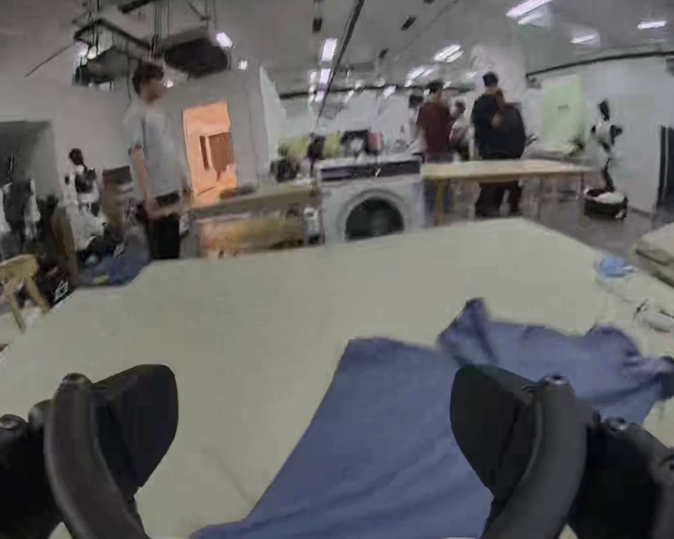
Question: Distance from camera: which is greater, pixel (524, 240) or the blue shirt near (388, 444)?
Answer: pixel (524, 240)

